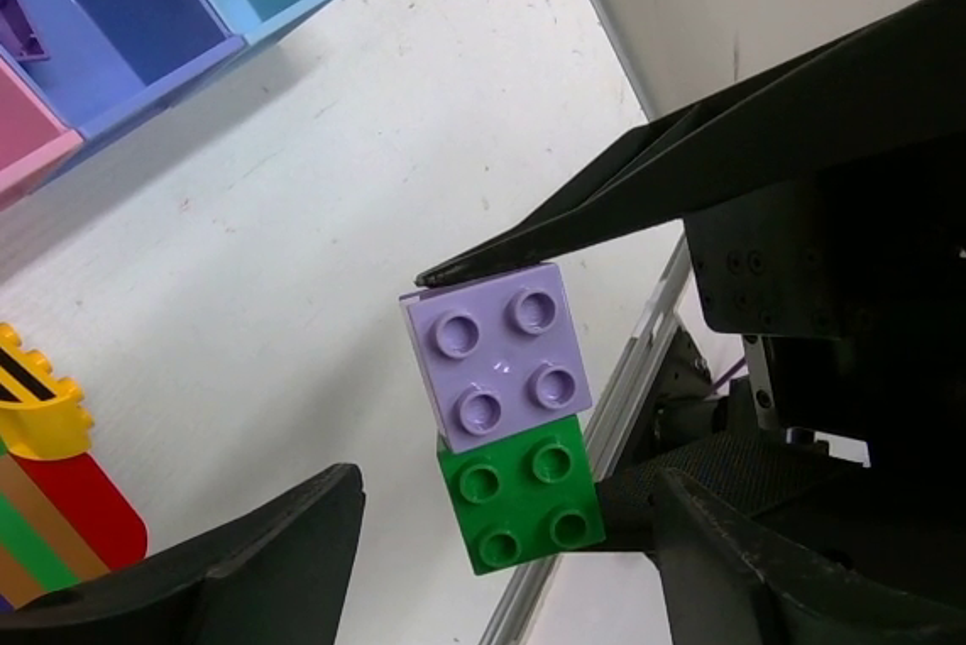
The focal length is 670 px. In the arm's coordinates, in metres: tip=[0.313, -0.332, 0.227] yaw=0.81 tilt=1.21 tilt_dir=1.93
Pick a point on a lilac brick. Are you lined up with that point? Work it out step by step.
Lilac brick: pixel (494, 341)
Where the gripper would land if lowered straight down: (504, 482)
Offset right in the picture ~ -0.013 m
Offset up in the picture ~ 0.029 m
Picture right, in the arm's axes = (cos(yaw), sin(yaw)) = (cos(0.81), sin(0.81)) = (0.689, 0.724)
Picture up, in the arm's axes = (-sin(yaw), cos(yaw)) = (-0.724, 0.689)
Move = offset right * picture right + offset up * picture up = -0.013 * (0.689, 0.724) + 0.029 * (-0.724, 0.689) = (-0.030, 0.011) m
Target = tip + move = (0.313, -0.332) + (-0.030, 0.011) = (0.283, -0.321) m
Length of the move = sqrt((-0.030)**2 + 0.011**2) = 0.032 m
Lined up (within 0.02 m)? 0.032 >= 0.02, so no
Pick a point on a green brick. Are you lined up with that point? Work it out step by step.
Green brick: pixel (520, 490)
Where the gripper would land if lowered straight down: (504, 482)
Offset right in the picture ~ 0.001 m
Offset up in the picture ~ -0.001 m
Picture right, in the arm's axes = (cos(yaw), sin(yaw)) = (cos(0.81), sin(0.81)) = (0.689, 0.724)
Picture up, in the arm's axes = (-sin(yaw), cos(yaw)) = (-0.724, 0.689)
Move = offset right * picture right + offset up * picture up = 0.001 * (0.689, 0.724) + (-0.001) * (-0.724, 0.689) = (0.001, 0.000) m
Target = tip + move = (0.313, -0.332) + (0.001, 0.000) = (0.314, -0.332) m
Length of the move = sqrt(0.001**2 + 0.000**2) = 0.001 m
Lined up (within 0.02 m)? 0.001 < 0.02, so yes
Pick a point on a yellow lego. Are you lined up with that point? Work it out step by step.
Yellow lego: pixel (46, 425)
Where the gripper would land if lowered straight down: (504, 482)
Offset right in the picture ~ -0.052 m
Offset up in the picture ~ 0.018 m
Picture right, in the arm's axes = (cos(yaw), sin(yaw)) = (cos(0.81), sin(0.81)) = (0.689, 0.724)
Picture up, in the arm's axes = (-sin(yaw), cos(yaw)) = (-0.724, 0.689)
Move = offset right * picture right + offset up * picture up = -0.052 * (0.689, 0.724) + 0.018 * (-0.724, 0.689) = (-0.049, -0.025) m
Target = tip + move = (0.313, -0.332) + (-0.049, -0.025) = (0.264, -0.357) m
Length of the move = sqrt((-0.049)**2 + (-0.025)**2) = 0.055 m
Lined up (within 0.02 m)? 0.055 >= 0.02, so no
